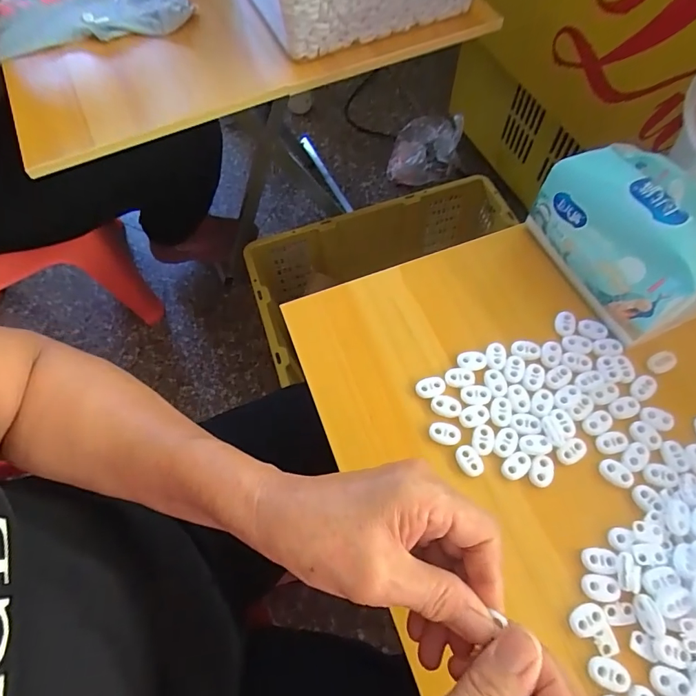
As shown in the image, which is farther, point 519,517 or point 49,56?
point 49,56

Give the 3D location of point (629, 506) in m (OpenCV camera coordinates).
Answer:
(0.192, 0.108, 0.298)

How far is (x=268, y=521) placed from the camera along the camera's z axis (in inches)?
8.50

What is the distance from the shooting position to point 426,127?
3.571 feet

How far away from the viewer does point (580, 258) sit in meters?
0.35

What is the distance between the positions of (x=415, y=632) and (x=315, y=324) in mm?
230

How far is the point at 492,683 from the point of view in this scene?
187 millimetres

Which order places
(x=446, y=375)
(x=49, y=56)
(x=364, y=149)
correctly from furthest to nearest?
(x=364, y=149) → (x=49, y=56) → (x=446, y=375)

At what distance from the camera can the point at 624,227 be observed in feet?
1.03

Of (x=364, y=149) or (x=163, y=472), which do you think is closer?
(x=163, y=472)

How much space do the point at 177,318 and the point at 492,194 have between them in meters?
0.70

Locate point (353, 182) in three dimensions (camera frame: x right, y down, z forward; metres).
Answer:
(0.015, -0.431, 1.136)

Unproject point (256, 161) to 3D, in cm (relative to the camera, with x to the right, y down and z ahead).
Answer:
(-15.6, -31.9, 74.7)

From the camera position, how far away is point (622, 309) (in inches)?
12.97

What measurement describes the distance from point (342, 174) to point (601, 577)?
112.0 centimetres

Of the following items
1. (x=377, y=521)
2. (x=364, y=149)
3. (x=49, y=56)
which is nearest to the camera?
(x=377, y=521)

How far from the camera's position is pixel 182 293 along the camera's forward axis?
3.326ft

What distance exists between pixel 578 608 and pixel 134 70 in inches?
26.89

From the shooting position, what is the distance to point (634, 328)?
0.33 m

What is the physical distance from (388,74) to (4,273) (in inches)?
39.70

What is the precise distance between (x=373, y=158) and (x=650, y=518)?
1.08 metres

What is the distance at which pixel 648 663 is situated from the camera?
26.2 centimetres

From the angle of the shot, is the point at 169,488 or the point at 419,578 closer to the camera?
the point at 419,578
